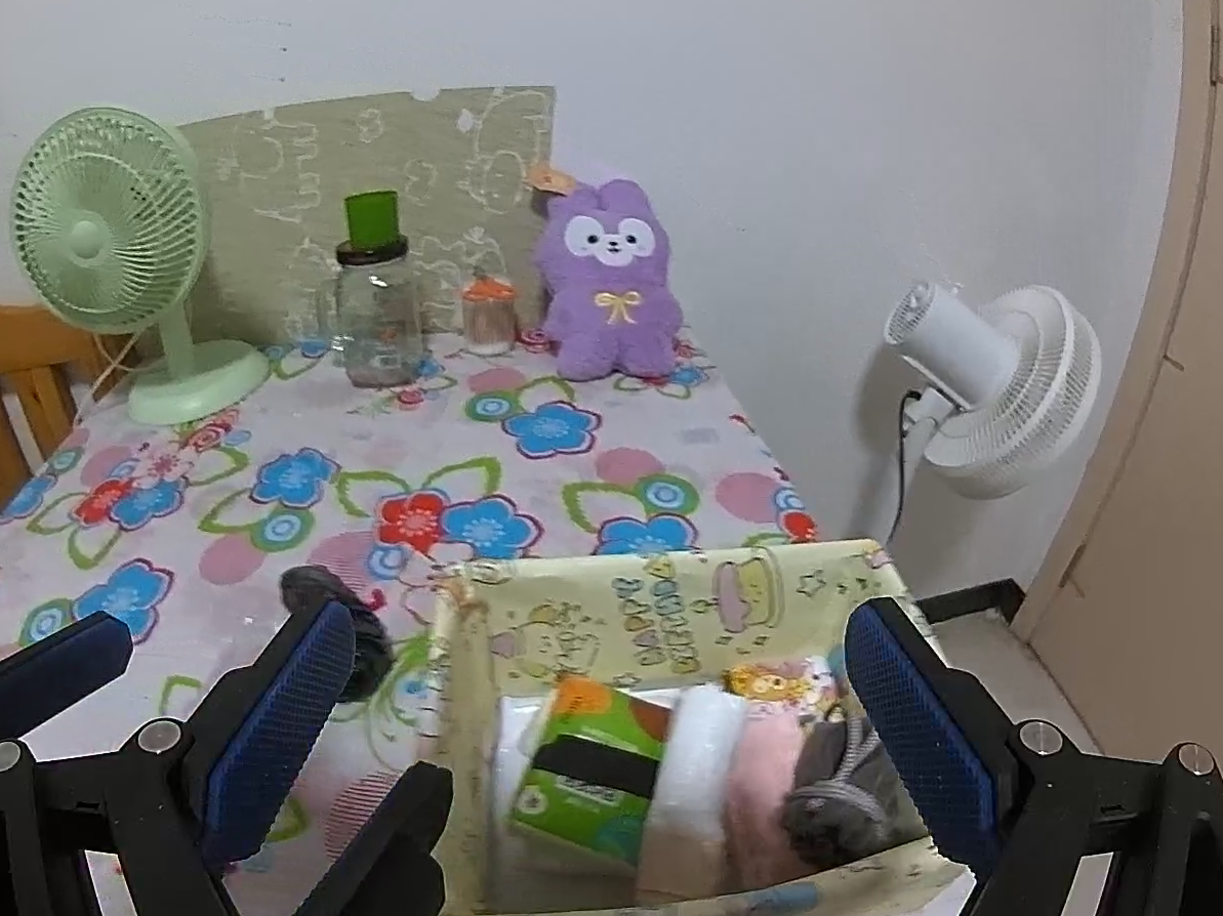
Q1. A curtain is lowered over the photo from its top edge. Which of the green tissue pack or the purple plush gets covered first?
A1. the purple plush

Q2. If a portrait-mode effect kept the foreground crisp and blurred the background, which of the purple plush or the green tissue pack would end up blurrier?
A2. the purple plush

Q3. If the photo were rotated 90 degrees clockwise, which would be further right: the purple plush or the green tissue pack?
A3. the purple plush

